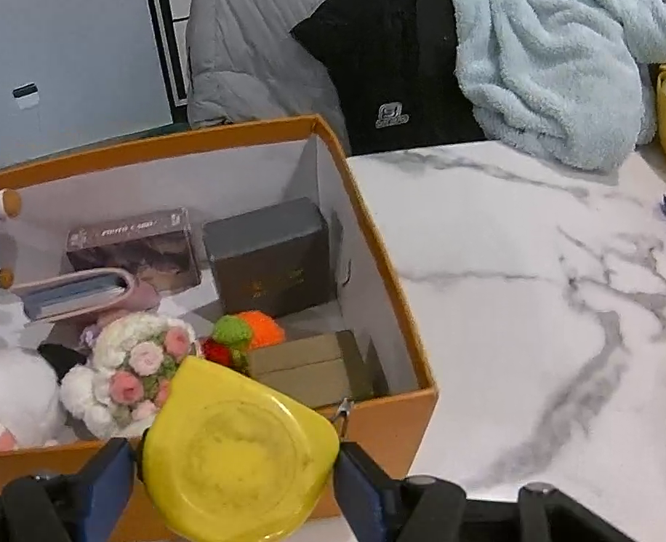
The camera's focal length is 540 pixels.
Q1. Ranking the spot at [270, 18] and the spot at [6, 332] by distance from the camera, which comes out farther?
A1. The spot at [270, 18]

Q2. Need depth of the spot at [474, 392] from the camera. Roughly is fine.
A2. Approx. 14 inches

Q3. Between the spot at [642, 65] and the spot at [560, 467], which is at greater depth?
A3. The spot at [642, 65]

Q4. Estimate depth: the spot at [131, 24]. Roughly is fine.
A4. Approx. 63 inches

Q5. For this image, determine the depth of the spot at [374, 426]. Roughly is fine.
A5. Approx. 8 inches

